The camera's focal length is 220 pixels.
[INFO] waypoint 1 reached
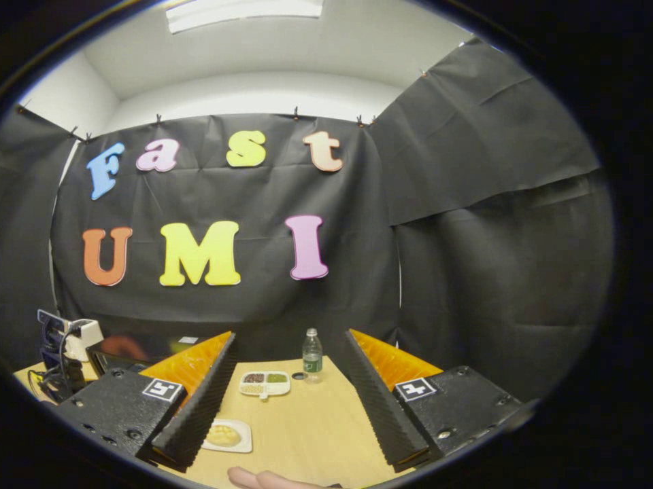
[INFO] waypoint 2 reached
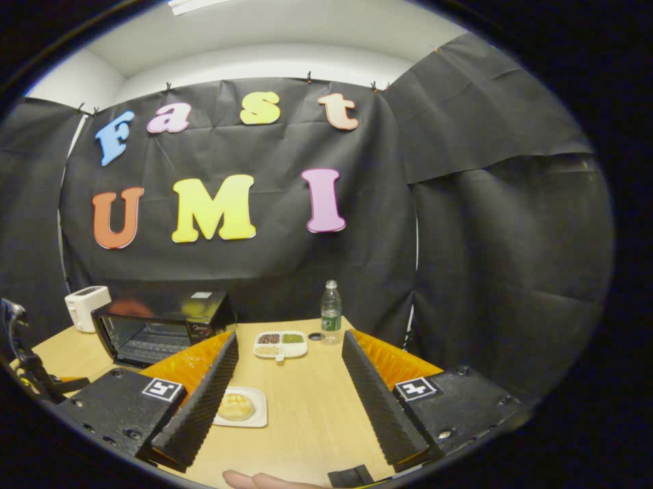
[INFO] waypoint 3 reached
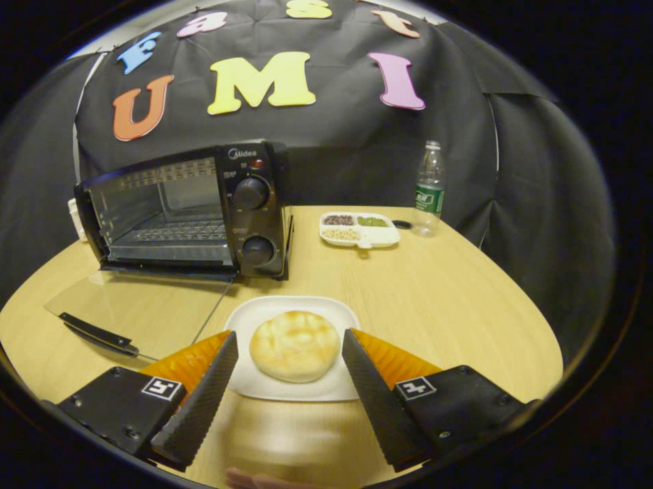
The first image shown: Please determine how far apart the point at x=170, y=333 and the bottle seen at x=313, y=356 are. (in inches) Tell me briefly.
They're about 23.1 inches apart.
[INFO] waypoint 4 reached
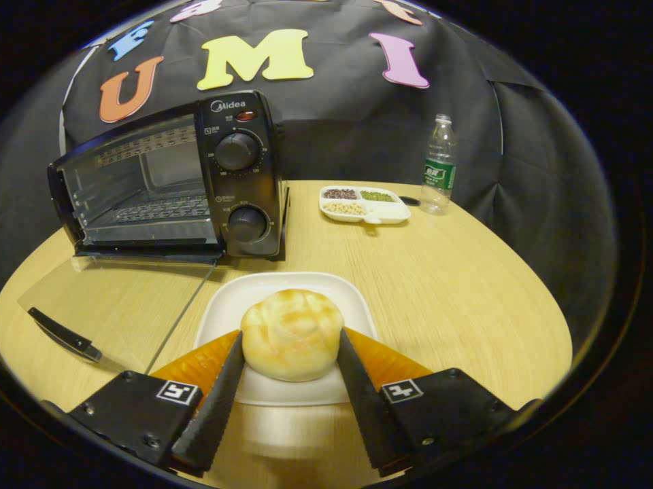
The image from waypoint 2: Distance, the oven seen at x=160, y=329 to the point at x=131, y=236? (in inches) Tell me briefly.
Around 18.5 inches, point to point.
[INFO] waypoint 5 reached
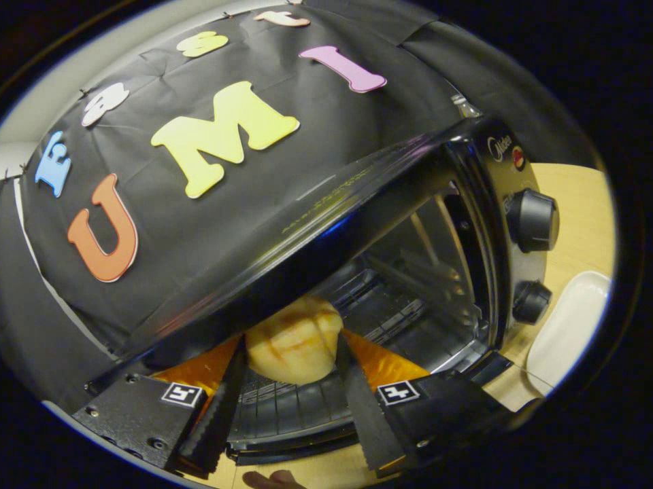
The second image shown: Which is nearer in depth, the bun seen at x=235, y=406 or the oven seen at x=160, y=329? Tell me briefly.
the bun
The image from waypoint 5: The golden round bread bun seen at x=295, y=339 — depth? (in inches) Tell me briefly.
Approximately 4.7 inches.
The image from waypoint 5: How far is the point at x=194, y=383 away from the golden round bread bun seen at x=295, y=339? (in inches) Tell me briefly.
Looks like 2.6 inches.
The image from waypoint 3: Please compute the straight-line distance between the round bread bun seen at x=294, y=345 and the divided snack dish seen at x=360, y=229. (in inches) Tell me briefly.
Straight line: 12.4 inches.
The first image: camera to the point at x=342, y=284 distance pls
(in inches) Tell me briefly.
The point at x=342, y=284 sits about 36.2 inches away.
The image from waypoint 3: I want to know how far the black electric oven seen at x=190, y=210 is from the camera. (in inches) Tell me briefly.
About 16.7 inches.
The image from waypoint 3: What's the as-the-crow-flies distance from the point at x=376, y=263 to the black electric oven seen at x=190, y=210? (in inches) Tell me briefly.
About 16.4 inches apart.
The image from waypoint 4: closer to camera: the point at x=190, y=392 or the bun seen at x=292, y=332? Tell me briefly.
The point at x=190, y=392 is closer to the camera.
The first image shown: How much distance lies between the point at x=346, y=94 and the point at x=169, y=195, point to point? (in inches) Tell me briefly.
~59.2 inches
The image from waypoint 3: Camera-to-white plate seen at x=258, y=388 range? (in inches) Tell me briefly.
Roughly 5.6 inches.
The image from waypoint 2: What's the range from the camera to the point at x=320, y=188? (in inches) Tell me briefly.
Roughly 33.7 inches.
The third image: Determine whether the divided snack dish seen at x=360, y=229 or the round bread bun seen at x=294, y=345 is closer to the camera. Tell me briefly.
It's the round bread bun.
